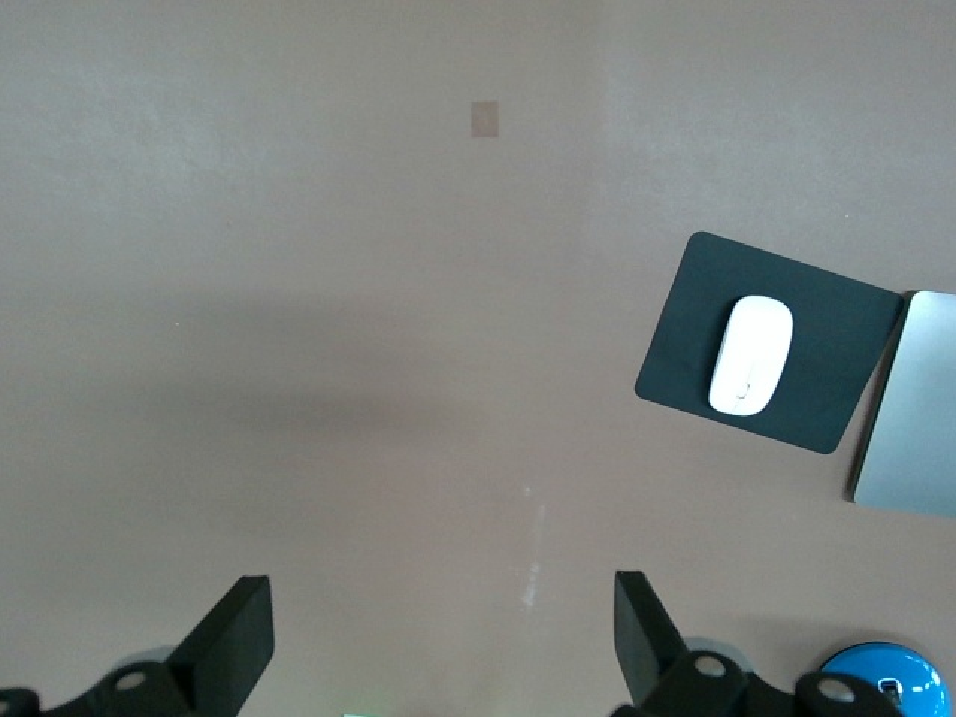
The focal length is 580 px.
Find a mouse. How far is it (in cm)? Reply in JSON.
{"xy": [755, 347], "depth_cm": 51.4}
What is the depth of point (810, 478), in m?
0.565
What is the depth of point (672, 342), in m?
0.540
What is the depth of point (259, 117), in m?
0.509
